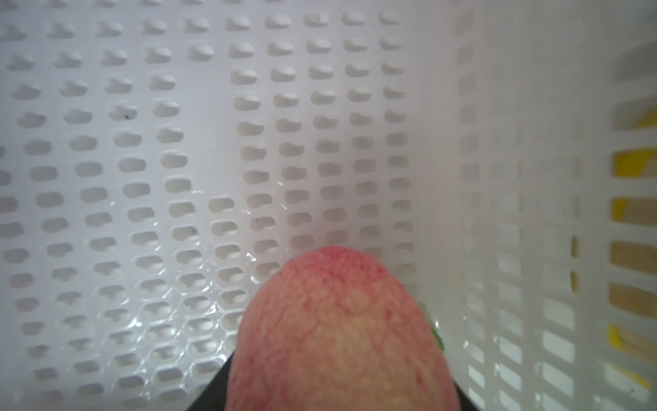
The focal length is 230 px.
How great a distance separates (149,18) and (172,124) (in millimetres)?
37

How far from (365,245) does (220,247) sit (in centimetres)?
6.3

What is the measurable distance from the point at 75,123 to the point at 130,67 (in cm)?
2.9

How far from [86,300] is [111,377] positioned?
33 millimetres

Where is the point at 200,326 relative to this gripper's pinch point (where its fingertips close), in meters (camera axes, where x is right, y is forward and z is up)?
(-0.057, 0.005, 0.001)

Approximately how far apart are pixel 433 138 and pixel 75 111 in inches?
5.61

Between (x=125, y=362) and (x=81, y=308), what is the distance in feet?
0.09

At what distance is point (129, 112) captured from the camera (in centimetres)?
8.9

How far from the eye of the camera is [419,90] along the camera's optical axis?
99 mm

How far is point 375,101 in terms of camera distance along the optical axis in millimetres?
99

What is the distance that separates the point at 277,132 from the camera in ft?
0.32

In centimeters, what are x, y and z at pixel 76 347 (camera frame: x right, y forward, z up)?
(-10.5, 9.5, -5.6)

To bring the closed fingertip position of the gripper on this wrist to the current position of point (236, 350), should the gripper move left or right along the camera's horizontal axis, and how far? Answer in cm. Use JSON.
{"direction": "left", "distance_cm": 2.7}

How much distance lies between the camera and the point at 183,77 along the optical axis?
9.0 cm

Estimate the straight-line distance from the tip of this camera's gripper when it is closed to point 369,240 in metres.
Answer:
0.04

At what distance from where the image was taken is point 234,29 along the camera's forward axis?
0.09 m

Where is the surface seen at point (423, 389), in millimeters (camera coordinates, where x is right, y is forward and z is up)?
(22, 53, -40)

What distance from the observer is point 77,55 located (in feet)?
0.28

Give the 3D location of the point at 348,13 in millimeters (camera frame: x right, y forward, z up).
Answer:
(8, 95, 73)

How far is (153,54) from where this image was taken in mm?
89

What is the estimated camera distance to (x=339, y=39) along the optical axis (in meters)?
0.10

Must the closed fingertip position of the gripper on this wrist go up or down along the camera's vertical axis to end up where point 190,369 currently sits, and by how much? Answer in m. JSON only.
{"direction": "down", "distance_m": 0.018}
